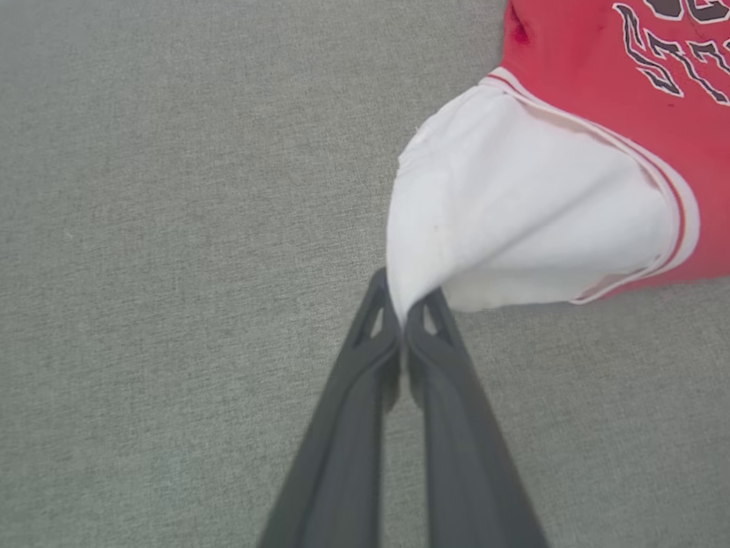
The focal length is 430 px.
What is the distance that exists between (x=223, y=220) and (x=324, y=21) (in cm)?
16.1

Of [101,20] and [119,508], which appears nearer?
[119,508]

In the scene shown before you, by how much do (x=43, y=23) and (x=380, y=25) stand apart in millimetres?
261

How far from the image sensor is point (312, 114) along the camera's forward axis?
0.26 m

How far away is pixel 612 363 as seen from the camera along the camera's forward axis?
0.634 feet

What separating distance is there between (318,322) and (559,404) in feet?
0.39

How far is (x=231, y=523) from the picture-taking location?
0.20m

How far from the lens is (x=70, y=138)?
0.28 metres

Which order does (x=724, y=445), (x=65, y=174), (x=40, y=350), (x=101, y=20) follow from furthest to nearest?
1. (x=101, y=20)
2. (x=65, y=174)
3. (x=40, y=350)
4. (x=724, y=445)

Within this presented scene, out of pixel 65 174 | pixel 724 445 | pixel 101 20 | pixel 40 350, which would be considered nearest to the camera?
pixel 724 445

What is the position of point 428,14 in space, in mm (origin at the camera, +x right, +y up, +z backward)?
(43, 179, -282)

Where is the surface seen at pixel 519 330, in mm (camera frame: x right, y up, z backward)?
(74, -28, -202)

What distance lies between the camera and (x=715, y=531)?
6.86 inches

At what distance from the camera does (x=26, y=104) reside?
0.30 m

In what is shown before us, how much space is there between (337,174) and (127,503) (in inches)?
7.17

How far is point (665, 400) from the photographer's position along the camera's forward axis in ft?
0.61

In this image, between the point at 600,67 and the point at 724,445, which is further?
the point at 600,67

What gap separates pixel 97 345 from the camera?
22.6 cm

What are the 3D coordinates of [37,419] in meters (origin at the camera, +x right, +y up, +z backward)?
(-0.153, -0.068, -0.220)

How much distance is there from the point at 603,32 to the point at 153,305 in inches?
12.32

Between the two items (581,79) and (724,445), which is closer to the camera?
(724,445)

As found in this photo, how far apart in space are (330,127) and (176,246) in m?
0.11

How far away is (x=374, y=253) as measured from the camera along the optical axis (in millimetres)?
221
